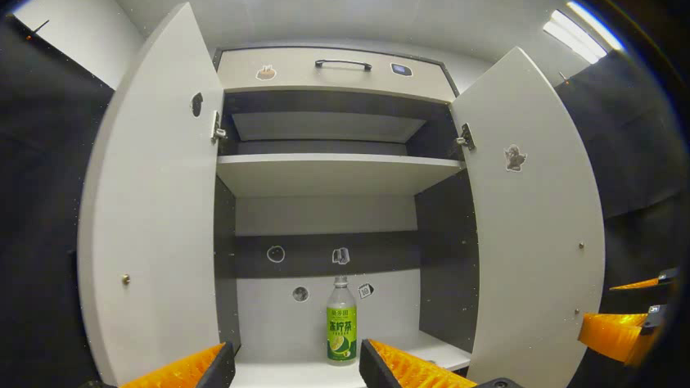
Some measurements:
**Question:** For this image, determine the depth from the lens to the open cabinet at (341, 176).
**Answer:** 50.1 centimetres.

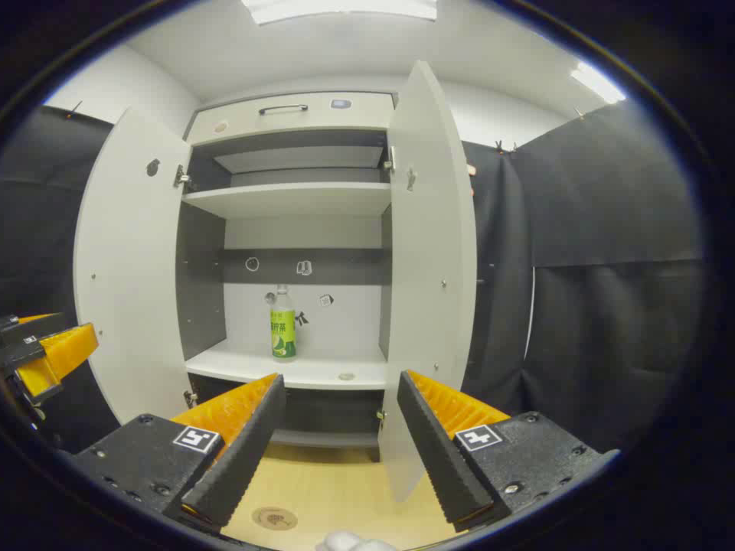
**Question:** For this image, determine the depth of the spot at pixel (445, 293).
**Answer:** 23.4 centimetres.

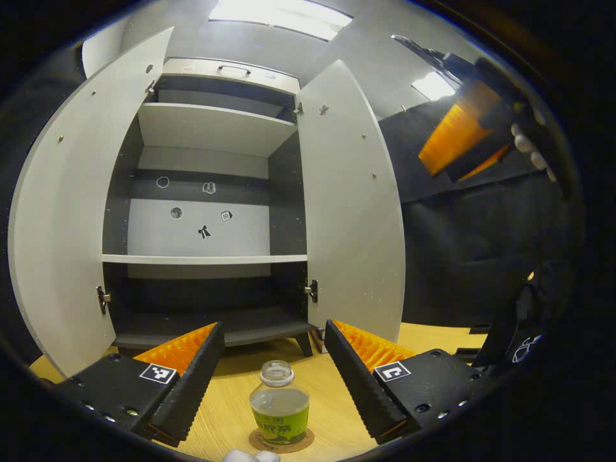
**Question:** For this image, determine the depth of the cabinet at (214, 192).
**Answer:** 62.4 centimetres.

